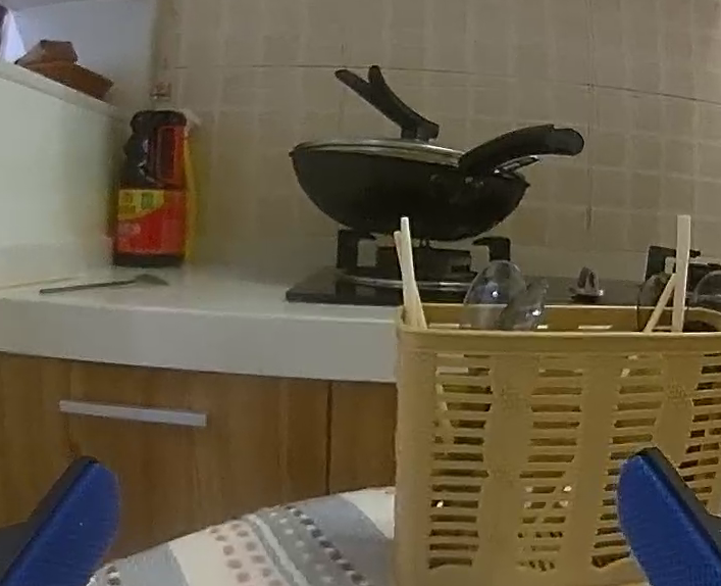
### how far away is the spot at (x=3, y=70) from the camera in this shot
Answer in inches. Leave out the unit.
23.6

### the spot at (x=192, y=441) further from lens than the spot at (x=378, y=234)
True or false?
false

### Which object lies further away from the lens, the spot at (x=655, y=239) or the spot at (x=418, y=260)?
spot at (x=655, y=239)

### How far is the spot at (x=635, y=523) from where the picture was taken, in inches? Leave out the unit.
4.0

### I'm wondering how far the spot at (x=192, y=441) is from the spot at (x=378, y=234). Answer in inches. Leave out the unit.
14.4

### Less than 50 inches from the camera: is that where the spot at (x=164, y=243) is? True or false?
true

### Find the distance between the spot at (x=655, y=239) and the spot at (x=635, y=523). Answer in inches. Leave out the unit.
43.0

